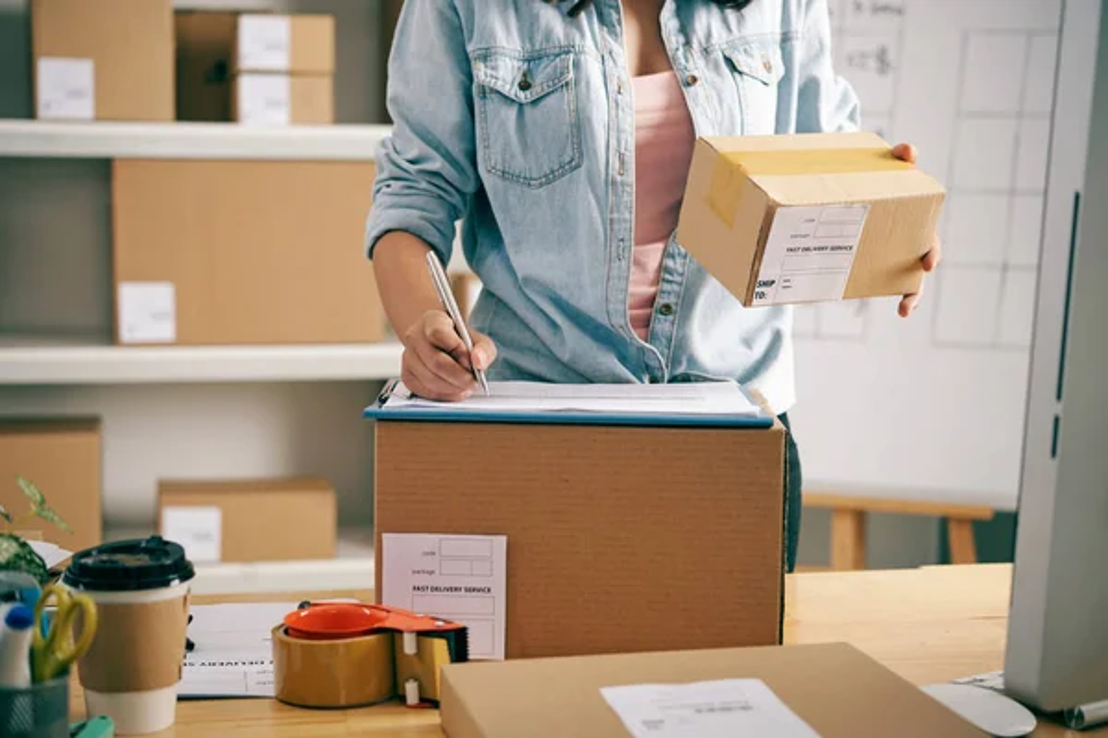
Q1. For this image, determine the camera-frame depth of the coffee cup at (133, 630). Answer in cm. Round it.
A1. approximately 140 cm

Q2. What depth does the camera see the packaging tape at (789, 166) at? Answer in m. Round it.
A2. approximately 1.58 m

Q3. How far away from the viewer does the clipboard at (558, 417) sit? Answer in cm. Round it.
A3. approximately 152 cm

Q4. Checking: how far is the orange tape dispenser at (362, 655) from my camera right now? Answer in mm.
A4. approximately 1489 mm

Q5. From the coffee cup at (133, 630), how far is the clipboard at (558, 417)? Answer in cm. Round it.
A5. approximately 35 cm

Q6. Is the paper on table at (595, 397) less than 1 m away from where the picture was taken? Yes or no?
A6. no

